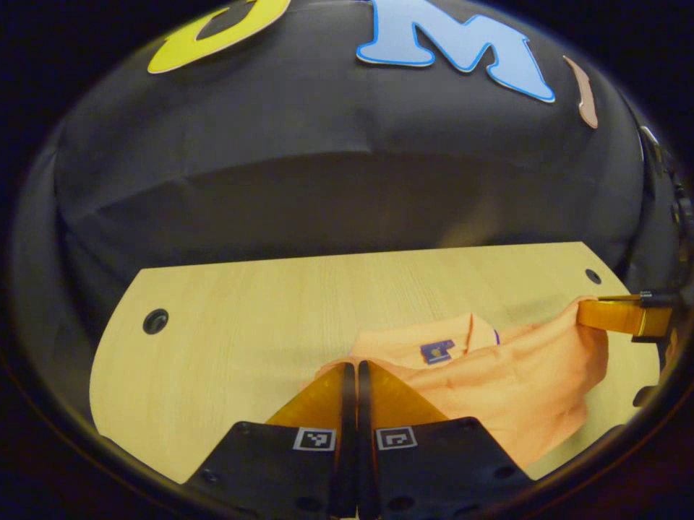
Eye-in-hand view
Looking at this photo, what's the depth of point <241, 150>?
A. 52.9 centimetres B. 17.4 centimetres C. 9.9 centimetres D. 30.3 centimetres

D. 30.3 centimetres

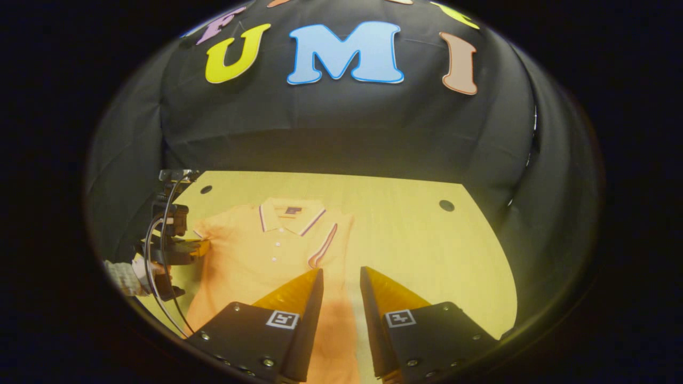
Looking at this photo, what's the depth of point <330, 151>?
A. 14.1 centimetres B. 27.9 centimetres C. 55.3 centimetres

C. 55.3 centimetres

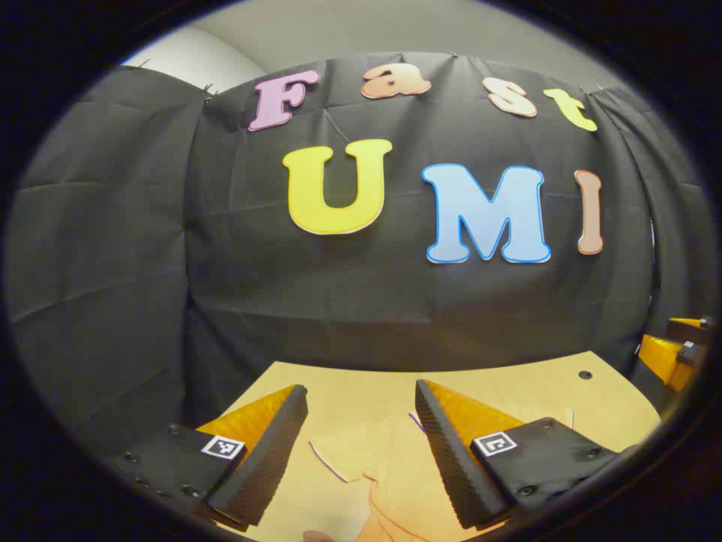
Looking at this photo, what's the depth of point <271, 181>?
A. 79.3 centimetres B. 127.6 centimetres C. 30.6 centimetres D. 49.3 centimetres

A. 79.3 centimetres

